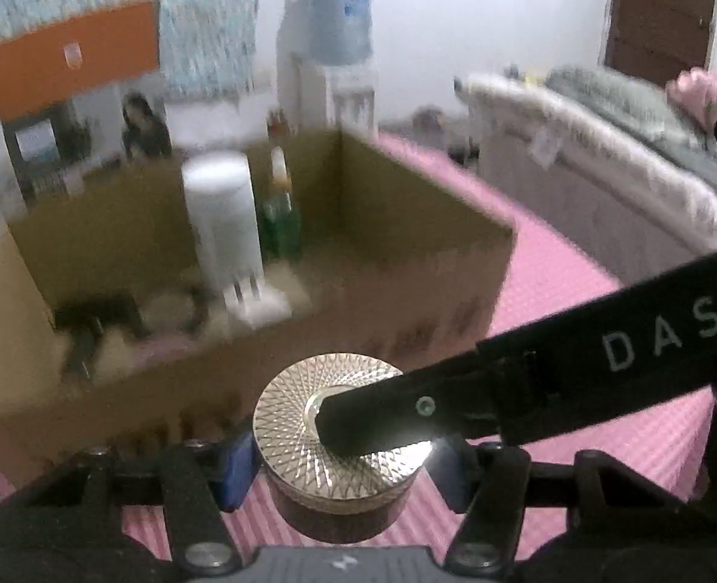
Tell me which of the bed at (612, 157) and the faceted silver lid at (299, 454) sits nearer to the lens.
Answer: the faceted silver lid
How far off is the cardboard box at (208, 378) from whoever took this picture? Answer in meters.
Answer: 0.195 meters
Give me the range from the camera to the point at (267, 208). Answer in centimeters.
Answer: 38.8 centimeters
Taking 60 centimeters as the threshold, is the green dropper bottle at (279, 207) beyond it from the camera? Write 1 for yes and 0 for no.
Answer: 0
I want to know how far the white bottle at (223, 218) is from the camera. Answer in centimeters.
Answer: 32.5 centimeters
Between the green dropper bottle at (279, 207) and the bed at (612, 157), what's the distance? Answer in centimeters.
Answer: 52.8 centimeters
